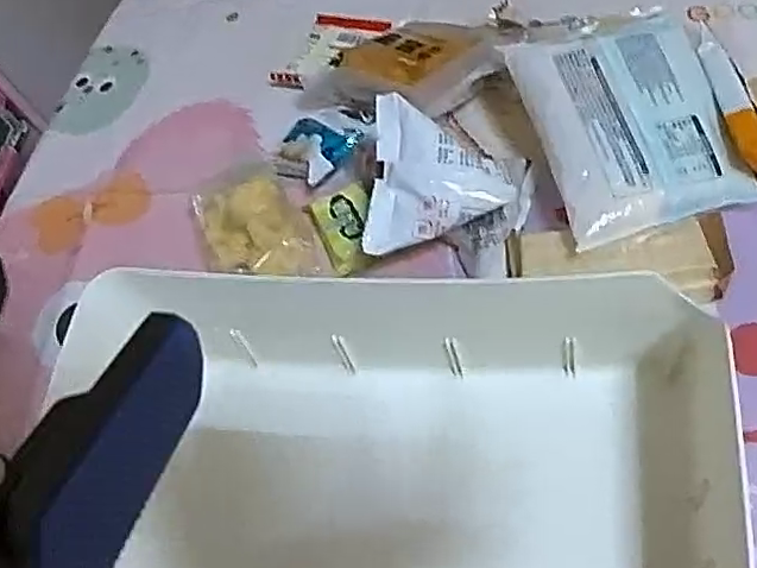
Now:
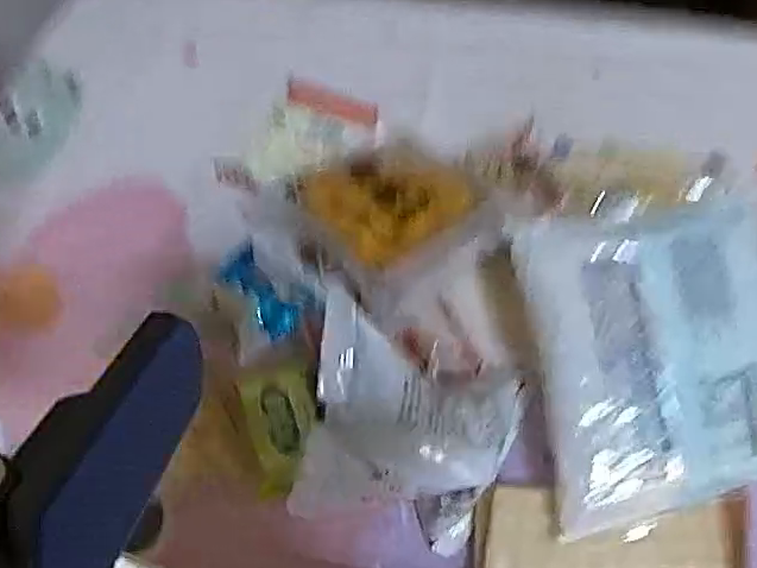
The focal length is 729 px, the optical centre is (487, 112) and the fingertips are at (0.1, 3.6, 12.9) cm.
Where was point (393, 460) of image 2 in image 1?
[437, 189]
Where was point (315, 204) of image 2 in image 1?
[353, 63]
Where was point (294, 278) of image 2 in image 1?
[344, 125]
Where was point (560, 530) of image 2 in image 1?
[576, 245]
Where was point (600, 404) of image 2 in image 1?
[587, 144]
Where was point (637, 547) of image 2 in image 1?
[640, 254]
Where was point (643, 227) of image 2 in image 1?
[598, 34]
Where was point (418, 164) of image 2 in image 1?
[427, 29]
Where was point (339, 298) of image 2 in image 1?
[384, 103]
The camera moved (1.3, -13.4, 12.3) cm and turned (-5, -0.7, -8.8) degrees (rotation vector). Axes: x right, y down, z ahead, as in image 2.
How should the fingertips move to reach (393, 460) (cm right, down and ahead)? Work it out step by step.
Same point in image 1: (437, 189)
Lens distortion: too large to triangulate
Depth by eye ≈ 26.5 cm
Right of the camera ≈ -3.8 cm
Down from the camera ≈ 13.8 cm
Offset = (right, down, depth) − fingertips = (-3.8, 13.8, 26.5) − (0.1, 3.6, 12.9) = (-3.9, 10.2, 13.6) cm
If I closed now, would that point be between the fingertips? no
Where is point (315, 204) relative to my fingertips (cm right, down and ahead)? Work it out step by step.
Same point in image 1: (353, 63)
Lens distortion: small
Without the rotation = (353, 63) rotated by (5, 0.7, 8.8) degrees = (375, -21)
Parallax in y = -21 − 204 = -225 px
Pixels from centre = -21 − 112 = -133 px
Depth = (focal length × move down − pixels from centre × move ahead) ÷ parallax = (729 × (-13.4) − (-133) × 12.3) ÷ (-225) = (-9768.6 − (-1635.9)) ÷ (-225) = -8132.7 ÷ (-225) = 36.1 cm
Right of the camera ≈ -8.7 cm
Down from the camera ≈ 4.7 cm
Offset = (right, down, depth) − fingertips = (-8.7, 4.7, 36.1) − (0.1, 3.6, 12.9) = (-8.8, 1.1, 23.2) cm
If I closed now, would that point be between the fingertips? no
